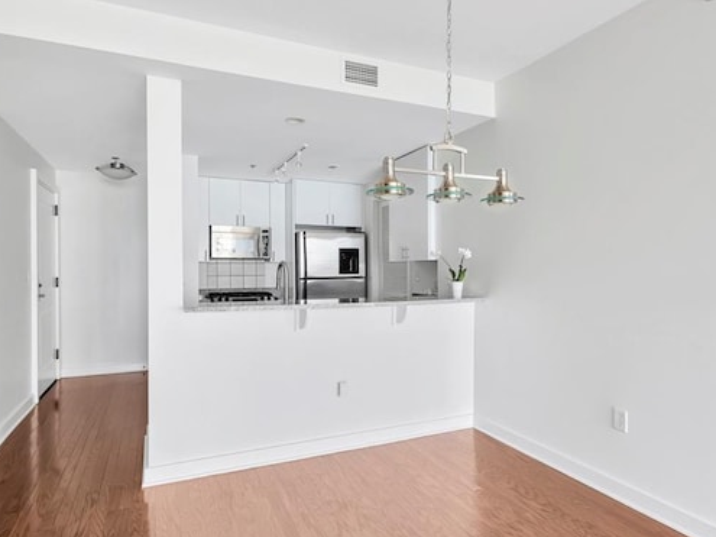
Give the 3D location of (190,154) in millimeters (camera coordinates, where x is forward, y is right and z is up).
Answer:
(4531, -1571, 1070)

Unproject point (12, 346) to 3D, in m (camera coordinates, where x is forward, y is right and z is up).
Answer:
(3.68, -2.63, -0.59)

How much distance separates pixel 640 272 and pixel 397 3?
6.03 feet

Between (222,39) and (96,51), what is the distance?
631 mm

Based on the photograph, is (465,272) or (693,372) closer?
(693,372)

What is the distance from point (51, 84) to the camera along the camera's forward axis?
9.34ft

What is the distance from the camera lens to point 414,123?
362cm

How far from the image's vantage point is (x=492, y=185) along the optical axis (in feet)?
11.6

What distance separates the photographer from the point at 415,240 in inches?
172

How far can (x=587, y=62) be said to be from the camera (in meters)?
2.74

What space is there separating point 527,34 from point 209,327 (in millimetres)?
2494

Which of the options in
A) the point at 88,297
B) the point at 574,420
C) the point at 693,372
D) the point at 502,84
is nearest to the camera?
the point at 693,372

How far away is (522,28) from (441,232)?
1.77m

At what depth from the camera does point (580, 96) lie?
2.78m

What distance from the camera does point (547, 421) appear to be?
118 inches

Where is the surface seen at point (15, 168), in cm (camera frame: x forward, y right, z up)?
(376, -266, 77)

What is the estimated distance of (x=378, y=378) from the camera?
3343mm

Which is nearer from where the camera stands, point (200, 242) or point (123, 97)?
point (123, 97)

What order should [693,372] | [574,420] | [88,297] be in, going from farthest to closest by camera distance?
[88,297] → [574,420] → [693,372]

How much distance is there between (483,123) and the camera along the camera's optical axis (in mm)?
3598

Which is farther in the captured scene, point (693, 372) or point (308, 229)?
point (308, 229)

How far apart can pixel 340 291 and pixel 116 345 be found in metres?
2.63

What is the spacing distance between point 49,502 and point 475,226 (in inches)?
125
